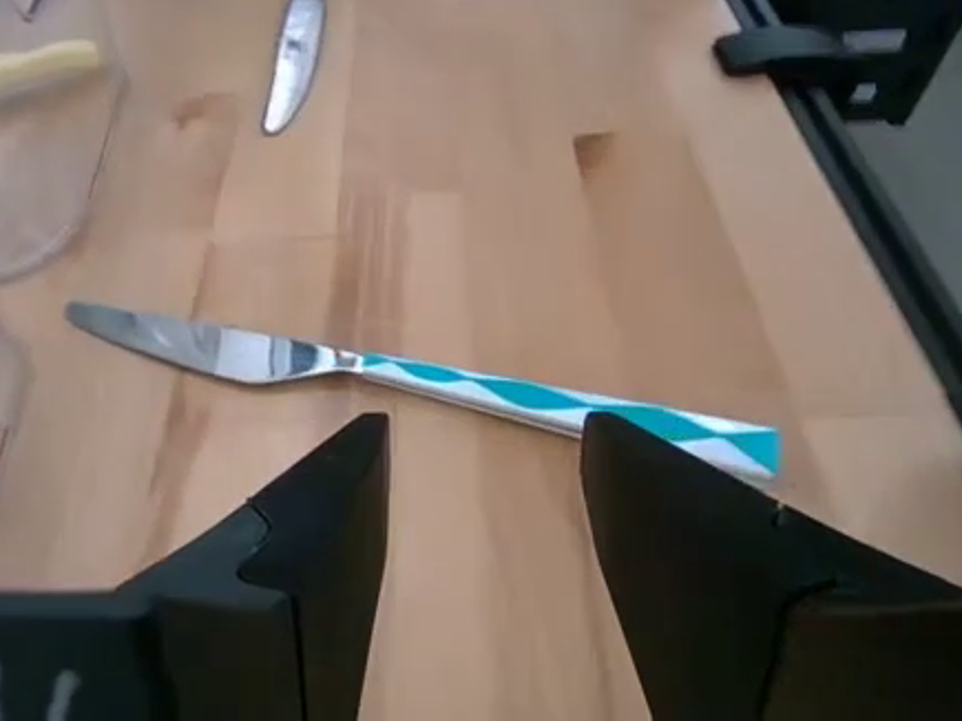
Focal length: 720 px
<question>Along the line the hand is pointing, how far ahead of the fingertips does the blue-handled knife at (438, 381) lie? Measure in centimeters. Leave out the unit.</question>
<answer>9.7</answer>
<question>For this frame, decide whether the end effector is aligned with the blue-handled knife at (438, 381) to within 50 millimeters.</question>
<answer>yep</answer>
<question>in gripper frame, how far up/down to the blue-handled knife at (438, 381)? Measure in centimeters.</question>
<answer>3.1 down</answer>
